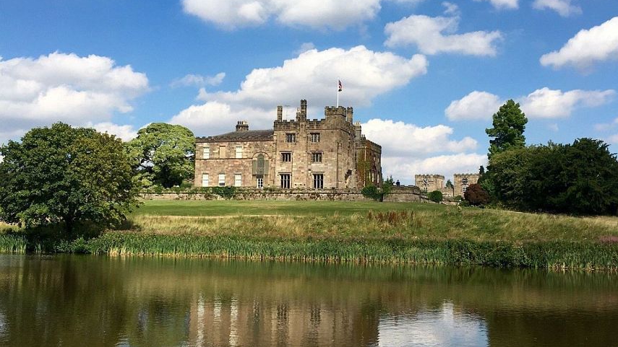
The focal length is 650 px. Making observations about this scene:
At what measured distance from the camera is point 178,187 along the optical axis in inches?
2672

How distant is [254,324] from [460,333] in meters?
5.76

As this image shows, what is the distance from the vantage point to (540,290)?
26.5 metres

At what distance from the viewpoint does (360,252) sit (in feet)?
120

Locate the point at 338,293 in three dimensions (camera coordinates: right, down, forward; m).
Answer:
(1.13, 4.58, 24.87)

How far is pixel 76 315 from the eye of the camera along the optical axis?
62.7 ft

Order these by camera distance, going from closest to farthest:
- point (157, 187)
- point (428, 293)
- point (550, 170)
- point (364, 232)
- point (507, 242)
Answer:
1. point (428, 293)
2. point (507, 242)
3. point (364, 232)
4. point (550, 170)
5. point (157, 187)

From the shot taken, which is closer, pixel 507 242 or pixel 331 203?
pixel 507 242

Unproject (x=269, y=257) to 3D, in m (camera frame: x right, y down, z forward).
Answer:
(-2.30, 4.86, 37.77)

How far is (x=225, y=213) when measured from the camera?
52.7 m

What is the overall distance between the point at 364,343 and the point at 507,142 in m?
61.5

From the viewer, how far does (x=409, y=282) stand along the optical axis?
94.6 ft

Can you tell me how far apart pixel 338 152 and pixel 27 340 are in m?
53.3

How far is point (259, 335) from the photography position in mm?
17021

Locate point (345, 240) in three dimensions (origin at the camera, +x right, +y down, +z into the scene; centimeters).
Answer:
(218, 396, 3837)

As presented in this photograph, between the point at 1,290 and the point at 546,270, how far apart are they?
84.5 feet

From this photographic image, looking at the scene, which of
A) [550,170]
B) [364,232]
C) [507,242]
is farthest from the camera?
[550,170]

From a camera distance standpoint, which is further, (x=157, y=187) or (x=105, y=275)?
(x=157, y=187)

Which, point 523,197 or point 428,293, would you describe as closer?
point 428,293

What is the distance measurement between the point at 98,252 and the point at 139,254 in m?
2.87

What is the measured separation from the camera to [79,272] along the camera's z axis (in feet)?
98.5

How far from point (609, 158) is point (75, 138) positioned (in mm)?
41669

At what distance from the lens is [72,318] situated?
1865 cm
